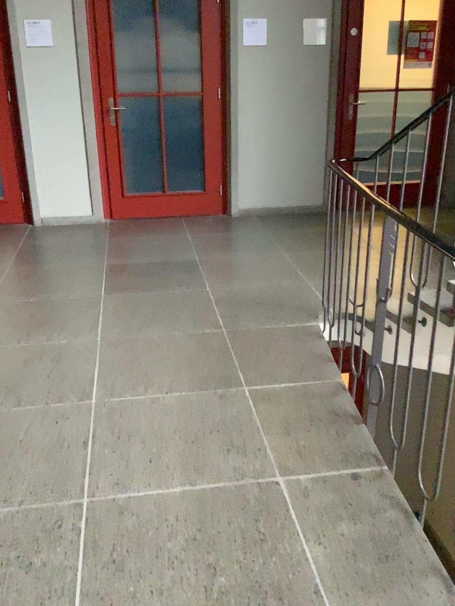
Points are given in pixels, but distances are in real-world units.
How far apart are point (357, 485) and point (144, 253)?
3.06 meters

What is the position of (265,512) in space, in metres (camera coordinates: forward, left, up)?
(2.11, -0.13, -0.71)

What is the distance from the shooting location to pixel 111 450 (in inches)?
96.1

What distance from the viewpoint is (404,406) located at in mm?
2169

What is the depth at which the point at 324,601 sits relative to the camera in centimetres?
176

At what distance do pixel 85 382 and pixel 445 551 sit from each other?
1.74m

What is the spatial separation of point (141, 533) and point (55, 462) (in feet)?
1.73

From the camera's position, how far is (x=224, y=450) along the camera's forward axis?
2445 mm

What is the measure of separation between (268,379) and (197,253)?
212 centimetres

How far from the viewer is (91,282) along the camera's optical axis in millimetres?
4241

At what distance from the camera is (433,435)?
1.91m

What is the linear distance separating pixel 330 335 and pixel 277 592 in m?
1.63

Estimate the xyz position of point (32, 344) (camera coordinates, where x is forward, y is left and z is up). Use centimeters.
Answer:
(334, 103, -22)

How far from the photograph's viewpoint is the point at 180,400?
2791 millimetres

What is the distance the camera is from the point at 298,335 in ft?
11.3

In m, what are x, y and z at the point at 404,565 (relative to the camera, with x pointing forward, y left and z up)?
(1.87, -0.53, -0.79)

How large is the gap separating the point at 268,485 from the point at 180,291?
2.04 metres

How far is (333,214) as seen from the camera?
3.16 meters
